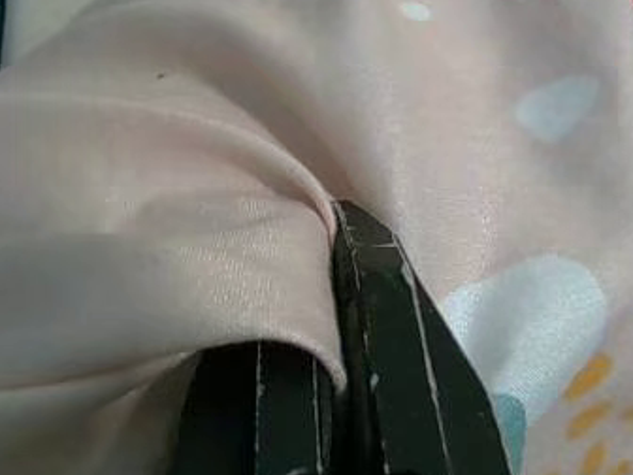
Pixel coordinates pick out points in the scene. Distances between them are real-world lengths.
> Let me check the distance from pixel column 488, row 419 to pixel column 161, row 185. Reply in plain English.
The distance of pixel column 488, row 419 from pixel column 161, row 185 is about 4.8 centimeters.
> Please identify which of pixel column 373, row 229 and pixel column 488, row 419 is nearest the camera. Reply in plain English.
Of pixel column 488, row 419 and pixel column 373, row 229, the one nearer the lens is pixel column 488, row 419.
> Tell me how far into the scene pixel column 161, row 185 sits, measured from the camera. Reply in plain English.
The z-distance from the camera to pixel column 161, row 185 is 9.7 centimeters.
> Now determine: pixel column 196, row 251 or pixel column 296, row 170, which is farther from the camera? Reply in plain English.
From the camera's viewpoint, the farther of pixel column 196, row 251 and pixel column 296, row 170 is pixel column 296, row 170.
> how far away is pixel column 106, row 396 from pixel column 296, row 170
Reply in plain English.
From pixel column 296, row 170 to pixel column 106, row 396 it is 3.7 centimeters.
> i need the depth for pixel column 447, row 370
Reply in plain English.
The camera sees pixel column 447, row 370 at a depth of 7.6 centimeters.
> If I drew a straight line from pixel column 447, row 370 to pixel column 196, row 251, how long would it be? Reply in plain English.
The actual distance between pixel column 447, row 370 and pixel column 196, row 251 is close to 2.7 centimeters.
> Quick one: depth of pixel column 106, row 396? Reply in plain English.
The estimated depth of pixel column 106, row 396 from the camera is 7.8 centimeters.
